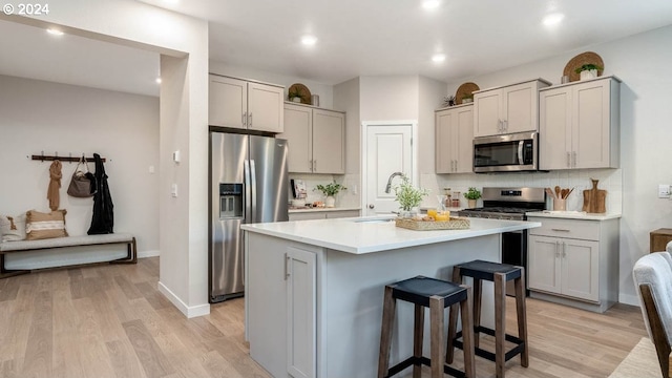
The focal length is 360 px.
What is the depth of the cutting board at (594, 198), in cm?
381.2
